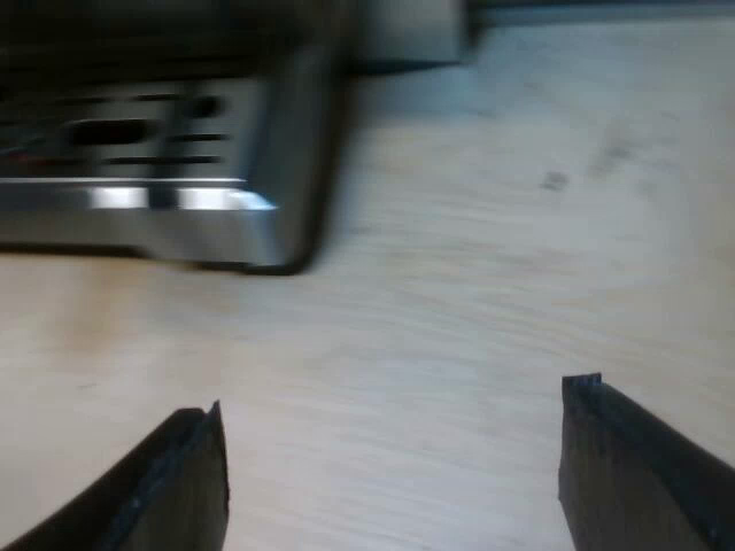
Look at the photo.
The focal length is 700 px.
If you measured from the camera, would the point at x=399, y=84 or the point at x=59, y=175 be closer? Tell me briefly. It looks like the point at x=59, y=175 is nearer.
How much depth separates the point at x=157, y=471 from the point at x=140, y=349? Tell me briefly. Estimated 29.1cm.
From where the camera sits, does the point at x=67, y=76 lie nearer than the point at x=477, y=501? No
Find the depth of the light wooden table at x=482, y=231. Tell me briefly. The depth is 38.1cm.
